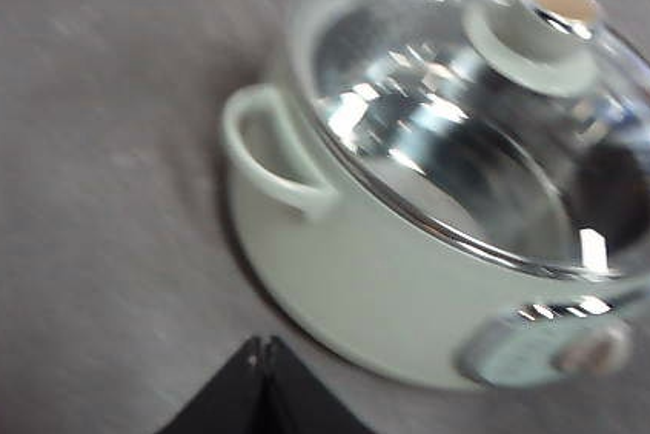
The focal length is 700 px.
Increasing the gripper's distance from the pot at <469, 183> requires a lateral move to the left.
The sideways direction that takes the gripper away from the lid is left.
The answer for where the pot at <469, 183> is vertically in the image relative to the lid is down.
